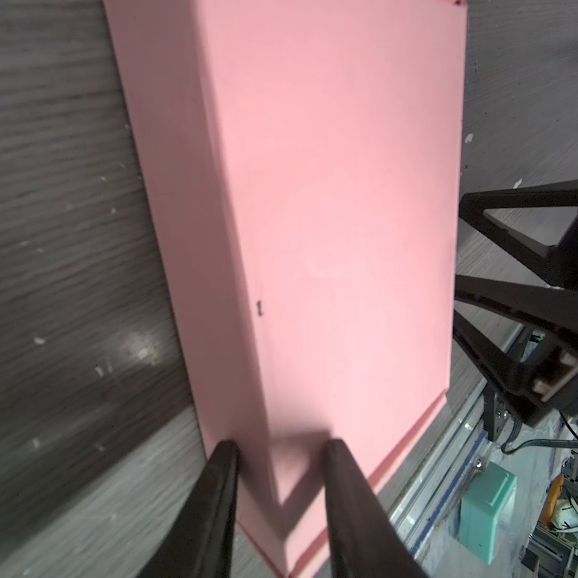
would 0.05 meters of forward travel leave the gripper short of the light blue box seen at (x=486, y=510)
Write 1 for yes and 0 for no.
1

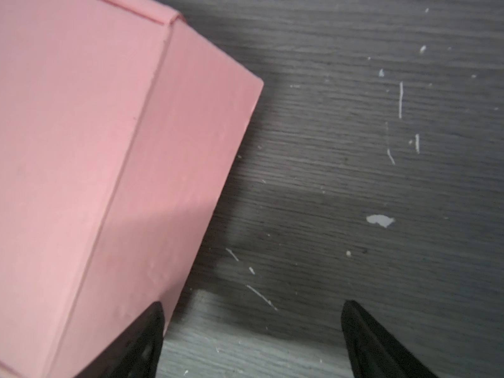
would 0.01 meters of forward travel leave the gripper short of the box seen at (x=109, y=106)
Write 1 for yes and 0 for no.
1

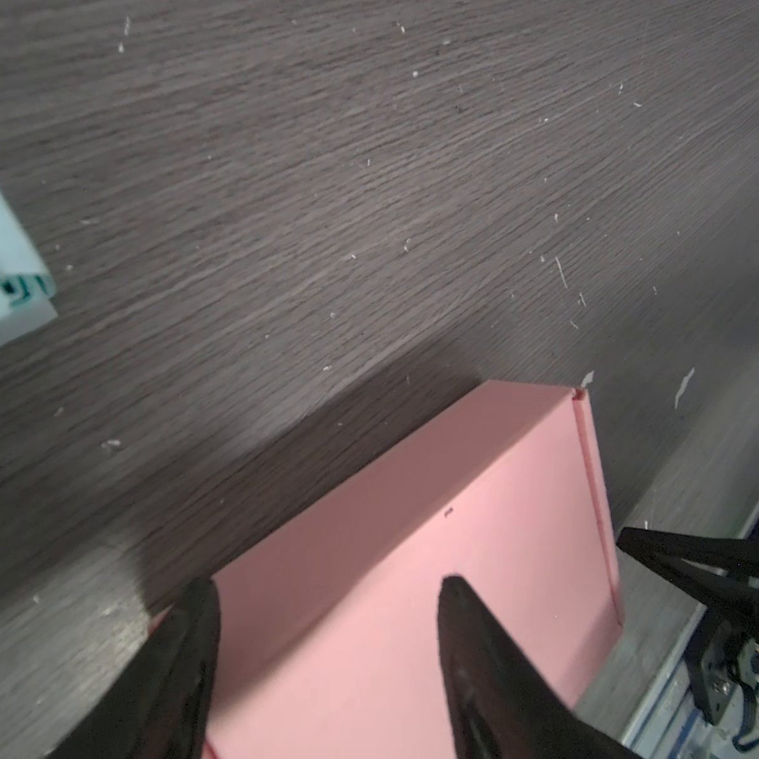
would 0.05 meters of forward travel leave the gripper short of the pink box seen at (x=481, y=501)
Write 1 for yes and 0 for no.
0

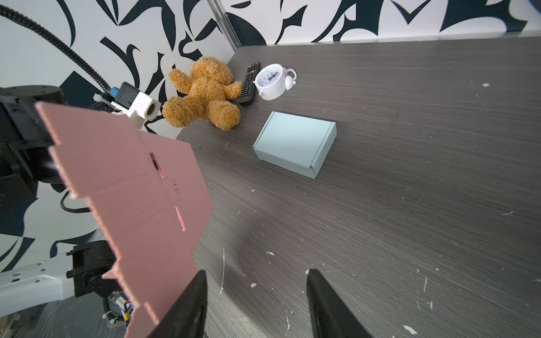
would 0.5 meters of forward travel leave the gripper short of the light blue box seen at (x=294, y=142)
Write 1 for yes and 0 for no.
0

